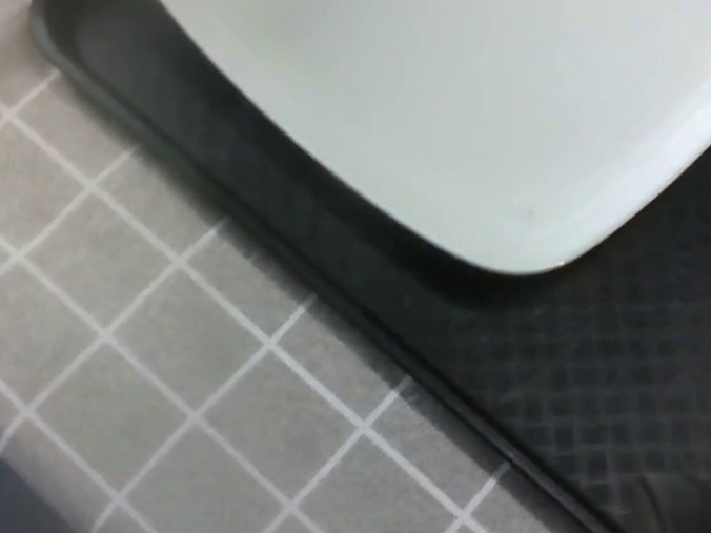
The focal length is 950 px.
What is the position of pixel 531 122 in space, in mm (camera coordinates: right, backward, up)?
(71, -381, 58)

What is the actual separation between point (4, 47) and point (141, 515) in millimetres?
200

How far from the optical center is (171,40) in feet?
1.32

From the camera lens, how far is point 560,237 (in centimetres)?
34.8

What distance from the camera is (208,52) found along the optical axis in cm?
37.9

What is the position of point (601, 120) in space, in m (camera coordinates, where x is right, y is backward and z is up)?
(0.098, -0.380, 0.059)

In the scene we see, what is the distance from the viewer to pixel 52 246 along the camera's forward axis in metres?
0.38

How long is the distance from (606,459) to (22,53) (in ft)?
0.93

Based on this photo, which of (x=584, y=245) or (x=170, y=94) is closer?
(x=584, y=245)

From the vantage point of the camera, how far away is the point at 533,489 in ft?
1.11

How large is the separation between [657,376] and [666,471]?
35mm

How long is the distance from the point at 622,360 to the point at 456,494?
0.08 meters

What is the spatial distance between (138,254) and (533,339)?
0.15 m

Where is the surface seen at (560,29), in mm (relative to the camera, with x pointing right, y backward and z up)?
(85, -395, 98)

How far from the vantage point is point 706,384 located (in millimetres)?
350

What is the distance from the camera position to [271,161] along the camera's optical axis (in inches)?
15.08

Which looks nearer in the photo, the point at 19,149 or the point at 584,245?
the point at 584,245

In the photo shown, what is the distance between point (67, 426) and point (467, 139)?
187 mm

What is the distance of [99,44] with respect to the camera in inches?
15.85

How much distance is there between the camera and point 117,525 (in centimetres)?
34.0
